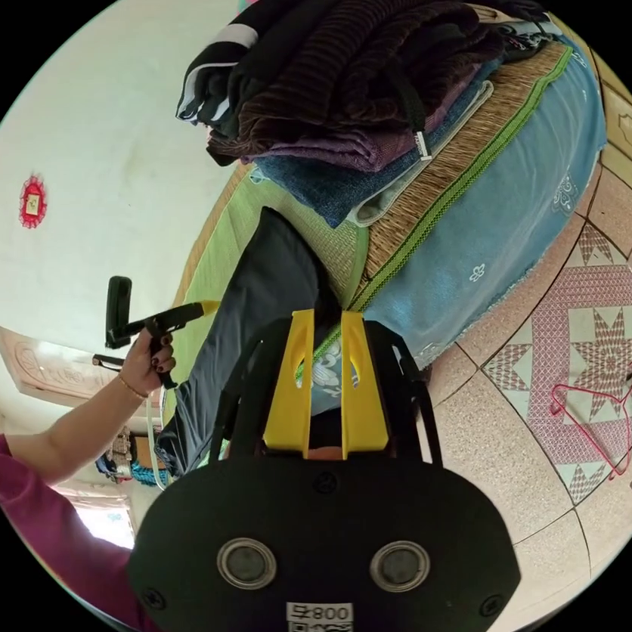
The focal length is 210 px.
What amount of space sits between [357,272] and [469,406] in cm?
90.3

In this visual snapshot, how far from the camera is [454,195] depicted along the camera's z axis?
20.9cm

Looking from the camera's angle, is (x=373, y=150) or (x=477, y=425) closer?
(x=373, y=150)

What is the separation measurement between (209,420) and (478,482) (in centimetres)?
117.0

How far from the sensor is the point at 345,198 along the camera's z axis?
22.4 cm

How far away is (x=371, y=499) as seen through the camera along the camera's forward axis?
40mm

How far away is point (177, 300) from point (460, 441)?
1952mm

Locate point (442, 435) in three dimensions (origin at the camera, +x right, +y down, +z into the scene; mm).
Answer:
(589, 561, 798)

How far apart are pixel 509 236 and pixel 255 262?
22.18 inches

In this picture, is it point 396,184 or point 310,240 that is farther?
point 310,240

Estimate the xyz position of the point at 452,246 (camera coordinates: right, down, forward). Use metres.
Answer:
(0.191, -0.099, 0.254)

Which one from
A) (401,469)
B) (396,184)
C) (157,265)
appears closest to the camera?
(401,469)

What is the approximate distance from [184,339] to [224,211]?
2.305ft

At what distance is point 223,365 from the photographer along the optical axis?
1.881ft

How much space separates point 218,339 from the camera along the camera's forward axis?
24.94 inches

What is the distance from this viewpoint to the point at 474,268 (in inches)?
11.24

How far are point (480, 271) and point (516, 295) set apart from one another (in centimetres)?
72.1

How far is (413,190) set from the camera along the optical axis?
0.249 metres

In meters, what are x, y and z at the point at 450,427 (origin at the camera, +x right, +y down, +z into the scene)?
(0.619, 0.518, 0.791)

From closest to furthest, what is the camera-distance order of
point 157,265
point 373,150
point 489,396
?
point 373,150 < point 489,396 < point 157,265

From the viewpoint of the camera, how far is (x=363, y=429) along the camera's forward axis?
0.063 metres

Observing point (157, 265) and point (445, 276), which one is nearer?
point (445, 276)

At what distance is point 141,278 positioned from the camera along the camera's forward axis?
4.041 ft
